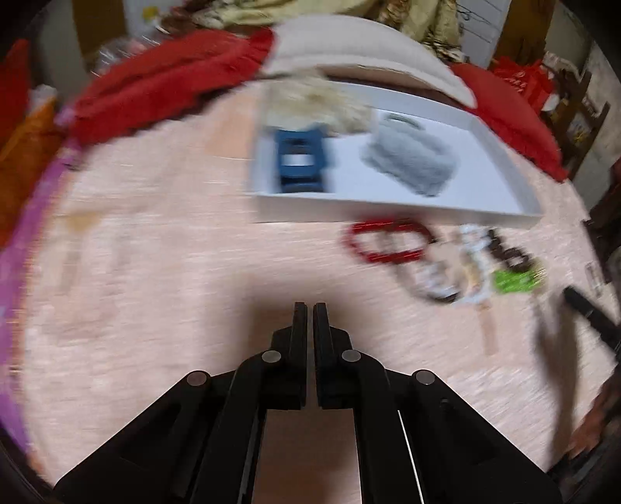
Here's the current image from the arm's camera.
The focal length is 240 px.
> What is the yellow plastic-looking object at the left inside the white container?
The plastic-looking object at the left inside the white container is blue, not yellow.
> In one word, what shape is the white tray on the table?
Rectangular
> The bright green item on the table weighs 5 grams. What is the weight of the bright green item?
5 grams
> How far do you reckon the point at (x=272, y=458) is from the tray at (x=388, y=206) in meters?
0.192 m.
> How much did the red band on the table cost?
Can't tell from the photo.
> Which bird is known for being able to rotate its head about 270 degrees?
The owl can rotate its head about 270 degrees.
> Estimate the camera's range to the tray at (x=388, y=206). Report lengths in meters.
0.171 m.
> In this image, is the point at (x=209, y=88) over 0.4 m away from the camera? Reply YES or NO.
NO.
